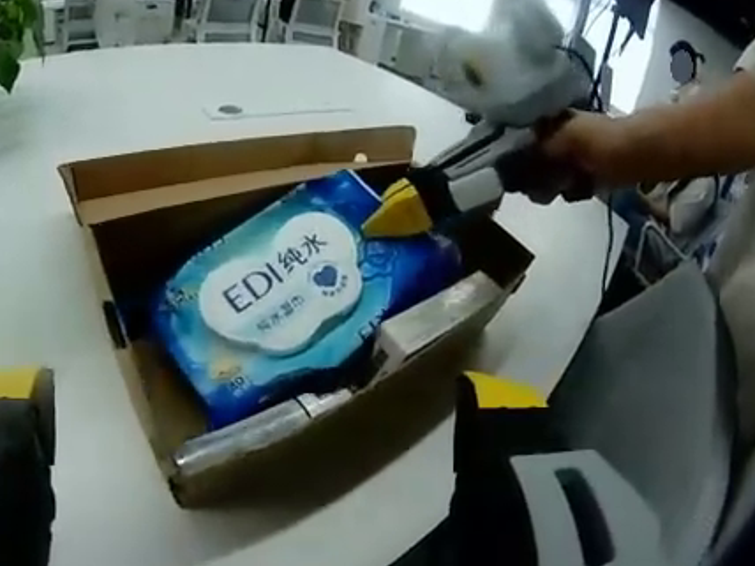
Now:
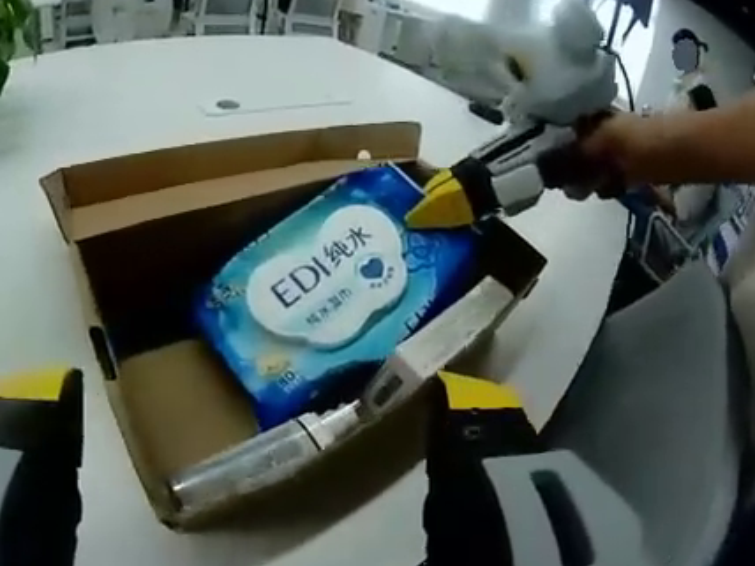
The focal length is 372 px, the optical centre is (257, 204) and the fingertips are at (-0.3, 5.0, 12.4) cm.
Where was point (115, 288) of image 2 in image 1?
[120, 270]
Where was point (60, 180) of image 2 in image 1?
[70, 172]
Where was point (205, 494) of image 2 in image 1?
[206, 462]
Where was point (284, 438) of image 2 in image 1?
[284, 416]
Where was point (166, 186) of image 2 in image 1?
[169, 183]
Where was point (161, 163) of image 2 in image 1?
[163, 161]
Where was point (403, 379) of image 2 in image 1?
[388, 354]
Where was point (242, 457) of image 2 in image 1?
[239, 433]
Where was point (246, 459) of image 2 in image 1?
[245, 433]
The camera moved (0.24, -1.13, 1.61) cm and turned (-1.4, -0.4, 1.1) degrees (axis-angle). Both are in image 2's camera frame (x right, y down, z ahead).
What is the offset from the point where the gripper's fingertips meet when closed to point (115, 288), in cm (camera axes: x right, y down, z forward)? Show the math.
Match in image 1: (120, 270)
Lens distortion: small
Corrected for the turn = (120, 270) rotated by (1.4, 0.4, -1.1) degrees = (125, 263)
Parallax in y = 263 - 288 = -25 px
Pixels from centre = 263 - 204 = 59 px
Depth = (focal length · move down - pixels from centre · move ahead) / parallax = (372 · (-1.13) - 59 · 1.61) / (-25) = (-420.36 - 94.99) / (-25) = -515.35 / (-25) = 20.6 cm
Right of the camera ≈ -8.4 cm
Down from the camera ≈ 5.0 cm
Offset = (right, down, depth) - fingertips = (-8.4, 5.0, 20.6) - (-0.3, 5.0, 12.4) = (-8.1, 0.0, 8.2) cm
Between the fingers? no
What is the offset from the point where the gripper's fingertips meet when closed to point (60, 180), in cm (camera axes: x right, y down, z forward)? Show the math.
Match in image 1: (70, 172)
Lens distortion: too large to triangulate
Depth by eye ≈ 30.4 cm
Right of the camera ≈ -17.9 cm
Down from the camera ≈ -2.2 cm
Offset = (right, down, depth) - fingertips = (-17.9, -2.2, 30.4) - (-0.3, 5.0, 12.4) = (-17.6, -7.2, 18.0) cm
Between the fingers? no
